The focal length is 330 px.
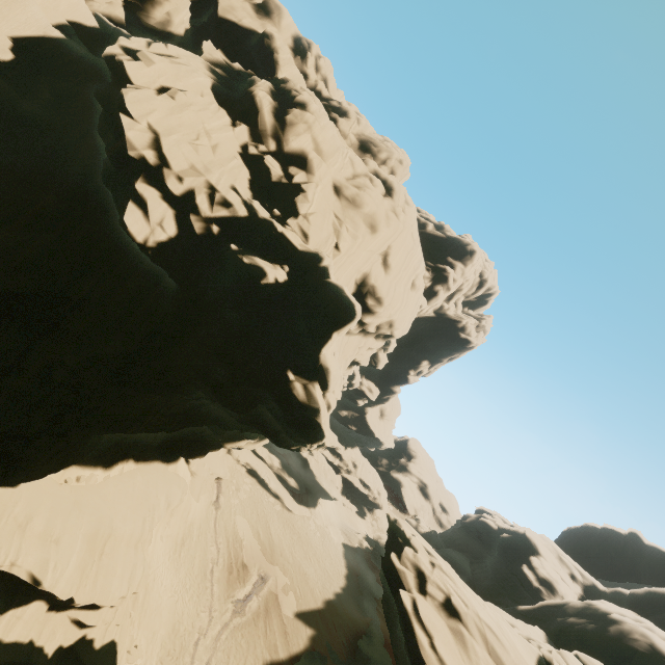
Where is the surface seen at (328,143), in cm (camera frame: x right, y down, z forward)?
(-26, -1331, 2347)

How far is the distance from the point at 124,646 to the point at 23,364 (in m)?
18.0

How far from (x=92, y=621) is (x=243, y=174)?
25.5 m

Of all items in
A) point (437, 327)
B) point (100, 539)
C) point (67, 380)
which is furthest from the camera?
point (437, 327)

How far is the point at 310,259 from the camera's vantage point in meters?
15.0

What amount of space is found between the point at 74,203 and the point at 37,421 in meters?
9.08

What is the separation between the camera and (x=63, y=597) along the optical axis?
15695mm

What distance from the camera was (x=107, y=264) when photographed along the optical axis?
47.9ft

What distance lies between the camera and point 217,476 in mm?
36344

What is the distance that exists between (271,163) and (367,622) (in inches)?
1679

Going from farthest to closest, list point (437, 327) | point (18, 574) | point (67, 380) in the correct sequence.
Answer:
point (437, 327) → point (18, 574) → point (67, 380)

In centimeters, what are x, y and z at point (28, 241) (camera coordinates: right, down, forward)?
(-1161, -347, 1270)

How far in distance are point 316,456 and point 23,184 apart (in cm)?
4511

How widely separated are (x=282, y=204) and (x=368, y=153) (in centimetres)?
2027

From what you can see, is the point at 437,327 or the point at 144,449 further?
the point at 437,327

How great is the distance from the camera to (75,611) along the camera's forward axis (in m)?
17.8

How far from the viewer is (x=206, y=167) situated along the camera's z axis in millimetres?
15148

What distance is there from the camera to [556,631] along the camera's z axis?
30.3 metres

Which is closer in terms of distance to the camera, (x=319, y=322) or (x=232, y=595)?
(x=319, y=322)

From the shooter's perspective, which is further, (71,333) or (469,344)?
(469,344)

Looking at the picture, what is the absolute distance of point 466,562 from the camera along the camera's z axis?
45.0 m

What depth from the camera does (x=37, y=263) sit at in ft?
42.0

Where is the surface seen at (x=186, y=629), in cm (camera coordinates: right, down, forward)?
(-1041, 2115, 2370)
